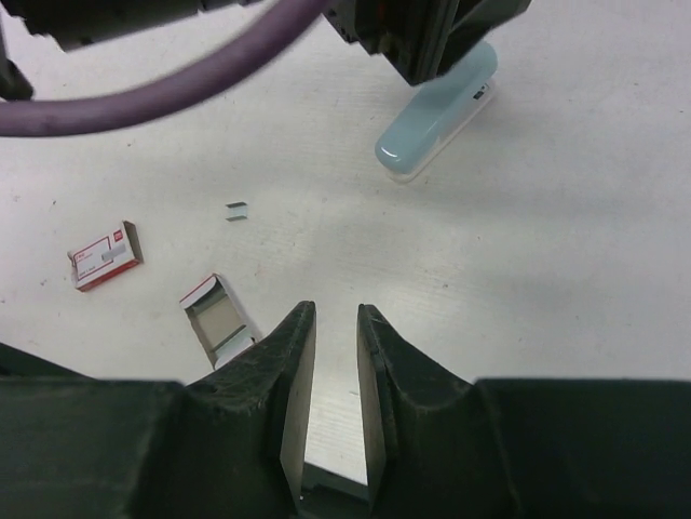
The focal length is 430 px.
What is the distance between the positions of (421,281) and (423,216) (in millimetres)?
49

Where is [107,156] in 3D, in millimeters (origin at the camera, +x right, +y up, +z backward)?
(-231, 100, -413)

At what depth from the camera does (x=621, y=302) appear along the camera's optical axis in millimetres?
271

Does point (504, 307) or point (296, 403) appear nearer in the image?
point (296, 403)

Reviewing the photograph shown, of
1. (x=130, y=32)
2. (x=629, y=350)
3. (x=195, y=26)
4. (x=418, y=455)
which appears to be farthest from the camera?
(x=195, y=26)

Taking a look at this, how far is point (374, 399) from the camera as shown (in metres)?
0.09

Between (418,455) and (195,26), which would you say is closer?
(418,455)

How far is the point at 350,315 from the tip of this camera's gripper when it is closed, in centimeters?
16.9

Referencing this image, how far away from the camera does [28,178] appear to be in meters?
0.44

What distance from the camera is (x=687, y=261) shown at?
0.27m

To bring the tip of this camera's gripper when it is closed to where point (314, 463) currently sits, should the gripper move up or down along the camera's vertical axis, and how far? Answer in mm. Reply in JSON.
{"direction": "down", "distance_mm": 128}

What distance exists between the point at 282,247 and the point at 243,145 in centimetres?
10.2

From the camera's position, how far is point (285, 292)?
334 millimetres

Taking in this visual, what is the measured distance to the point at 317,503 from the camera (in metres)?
0.30

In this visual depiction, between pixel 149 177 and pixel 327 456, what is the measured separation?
28.9cm

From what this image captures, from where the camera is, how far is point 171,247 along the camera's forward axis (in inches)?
14.62

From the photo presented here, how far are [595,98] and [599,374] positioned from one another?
0.19 m

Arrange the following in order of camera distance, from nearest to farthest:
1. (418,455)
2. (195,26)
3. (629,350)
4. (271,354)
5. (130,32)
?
(418,455)
(271,354)
(130,32)
(629,350)
(195,26)

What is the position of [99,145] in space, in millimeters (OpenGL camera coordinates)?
(-242, 112, -418)

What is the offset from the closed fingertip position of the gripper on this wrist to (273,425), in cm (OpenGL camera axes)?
(-0.8, -0.7, 8.3)

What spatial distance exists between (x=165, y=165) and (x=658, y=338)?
0.41 m

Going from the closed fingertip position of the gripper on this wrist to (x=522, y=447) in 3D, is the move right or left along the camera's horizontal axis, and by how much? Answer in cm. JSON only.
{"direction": "right", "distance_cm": 1.6}

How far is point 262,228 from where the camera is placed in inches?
13.81

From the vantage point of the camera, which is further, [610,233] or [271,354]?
[610,233]

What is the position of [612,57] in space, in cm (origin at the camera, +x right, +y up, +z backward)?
(19.4, 14.4, -30.2)

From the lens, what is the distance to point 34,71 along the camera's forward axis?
465 mm

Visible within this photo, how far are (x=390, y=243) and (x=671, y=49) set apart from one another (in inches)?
9.33
